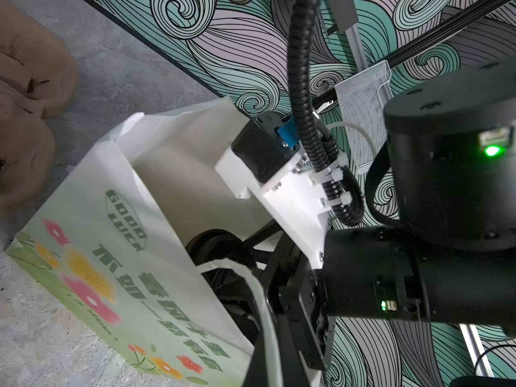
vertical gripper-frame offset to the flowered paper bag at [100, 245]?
up 0.5 centimetres
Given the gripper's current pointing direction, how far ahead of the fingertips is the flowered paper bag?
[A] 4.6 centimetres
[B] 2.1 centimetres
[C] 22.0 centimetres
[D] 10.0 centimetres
A
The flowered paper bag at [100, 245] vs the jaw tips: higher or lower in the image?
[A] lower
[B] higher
B
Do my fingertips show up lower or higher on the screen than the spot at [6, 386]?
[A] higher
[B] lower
A
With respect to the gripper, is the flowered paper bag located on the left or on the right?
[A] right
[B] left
B
